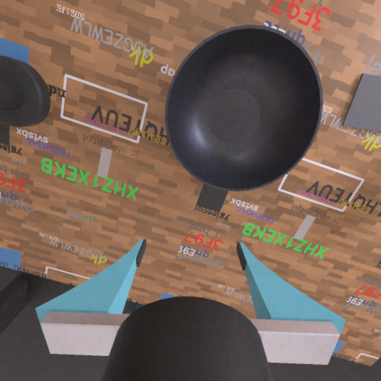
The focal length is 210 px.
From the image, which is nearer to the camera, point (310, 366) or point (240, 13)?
point (240, 13)

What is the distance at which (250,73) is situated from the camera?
274 millimetres

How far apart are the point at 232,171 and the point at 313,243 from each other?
21.7cm

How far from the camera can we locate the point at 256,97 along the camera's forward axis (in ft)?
0.95

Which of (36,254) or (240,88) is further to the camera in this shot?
(36,254)

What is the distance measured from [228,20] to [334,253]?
1.358ft

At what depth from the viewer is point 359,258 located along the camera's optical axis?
385 mm

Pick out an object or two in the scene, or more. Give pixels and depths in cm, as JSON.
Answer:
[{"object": "bowl", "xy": [243, 107], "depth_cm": 29.7}, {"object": "tile", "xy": [365, 104], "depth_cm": 29.0}]

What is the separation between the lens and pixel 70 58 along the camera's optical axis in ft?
0.94

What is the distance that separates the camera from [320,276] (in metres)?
0.40

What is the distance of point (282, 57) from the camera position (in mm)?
241

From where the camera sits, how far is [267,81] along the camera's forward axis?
274 millimetres

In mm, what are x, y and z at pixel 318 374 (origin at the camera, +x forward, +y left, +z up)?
(1945, -1189, -1715)

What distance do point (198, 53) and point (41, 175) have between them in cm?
31.1

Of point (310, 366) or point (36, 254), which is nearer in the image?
point (36, 254)

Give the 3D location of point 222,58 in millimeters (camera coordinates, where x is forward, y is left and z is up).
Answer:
(254, -39, 161)

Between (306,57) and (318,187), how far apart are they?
199 mm

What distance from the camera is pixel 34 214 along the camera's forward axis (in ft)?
1.23
